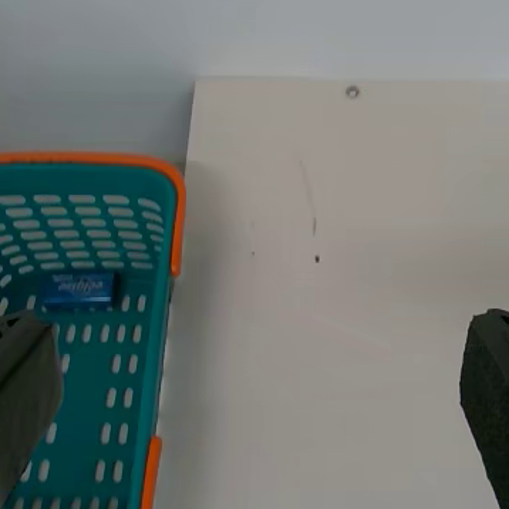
The estimate for the length of the small blue packet located at (x=74, y=289) is 8.3 centimetres.
The breadth of the small blue packet located at (x=74, y=289) is about 4.1 centimetres.
